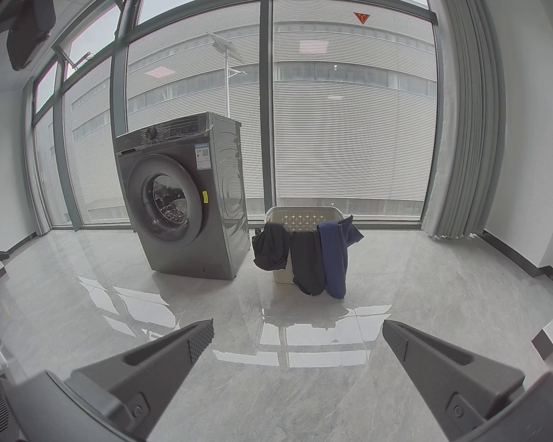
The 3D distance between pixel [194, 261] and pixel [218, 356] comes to 20.5in.
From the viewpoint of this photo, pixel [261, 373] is 19.7in away.
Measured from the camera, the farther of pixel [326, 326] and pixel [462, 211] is pixel [462, 211].
